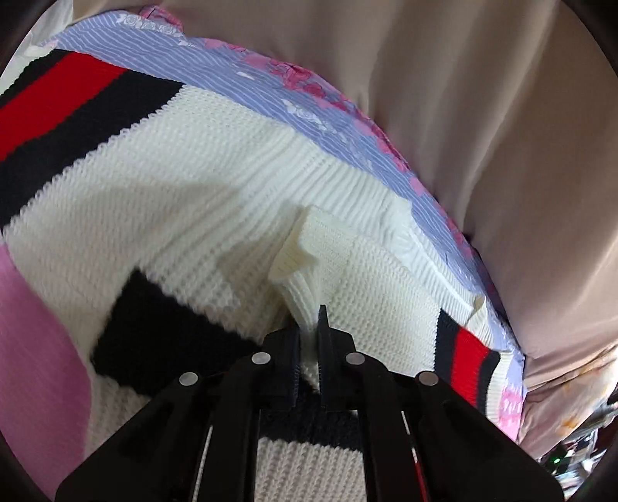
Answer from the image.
Distance of the point at (191,116) relative to the point at (251,71)? Use m.
About 0.139 metres.
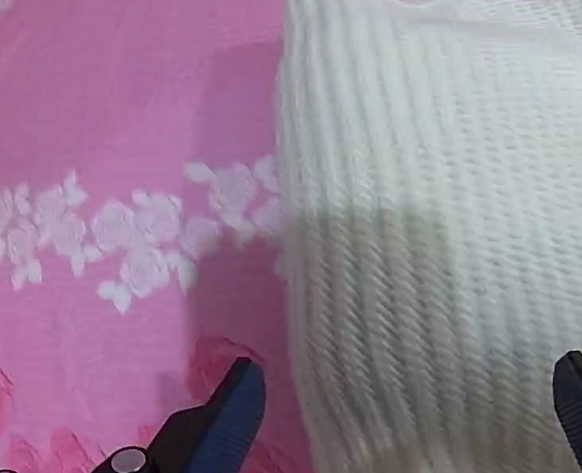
Distance of the point at (327,220) relative to the point at (489,134)? Use m.
About 0.063 metres.
